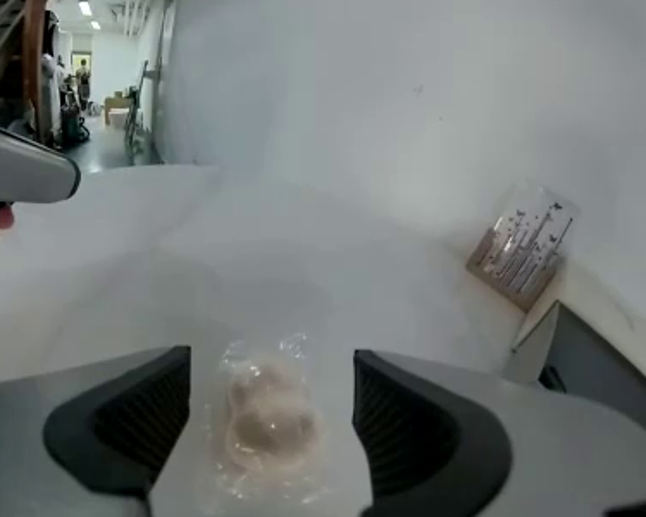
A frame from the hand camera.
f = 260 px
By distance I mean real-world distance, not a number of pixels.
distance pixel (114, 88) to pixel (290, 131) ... 3.929 m
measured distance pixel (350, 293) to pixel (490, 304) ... 0.190 m
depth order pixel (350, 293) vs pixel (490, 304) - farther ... pixel (490, 304)
